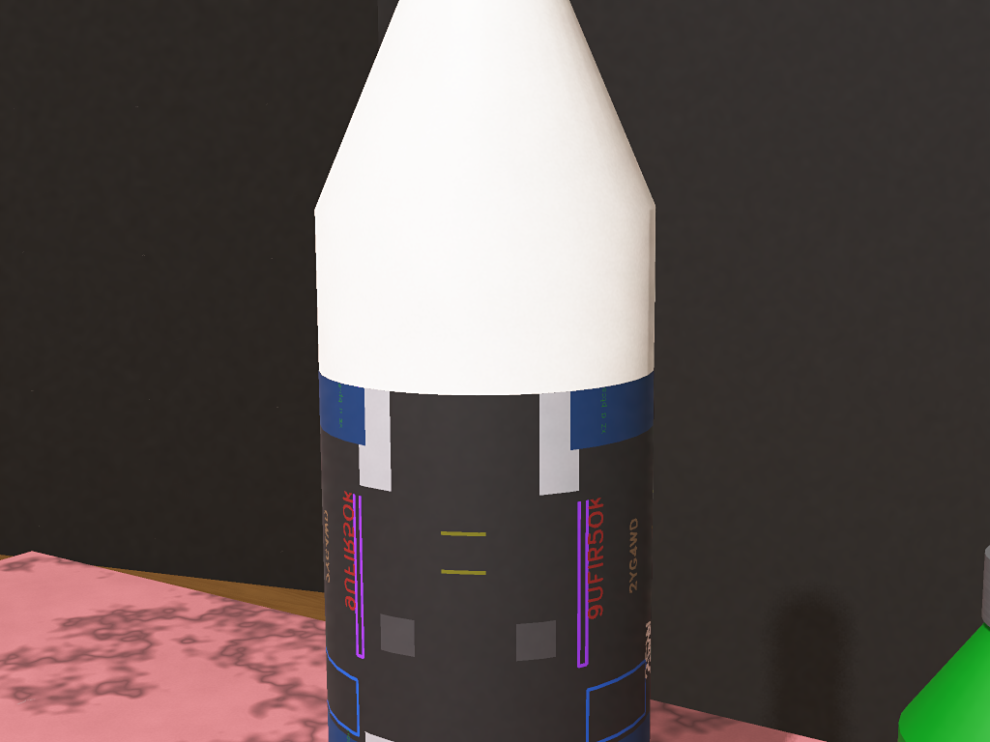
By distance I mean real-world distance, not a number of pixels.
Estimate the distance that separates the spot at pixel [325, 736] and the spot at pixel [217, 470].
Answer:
276.1cm
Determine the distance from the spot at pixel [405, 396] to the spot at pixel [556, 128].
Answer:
6.3cm
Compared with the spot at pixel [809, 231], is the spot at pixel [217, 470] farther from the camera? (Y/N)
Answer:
Y
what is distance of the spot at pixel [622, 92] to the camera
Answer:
82.1cm
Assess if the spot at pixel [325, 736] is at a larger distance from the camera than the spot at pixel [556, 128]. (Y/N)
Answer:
Y
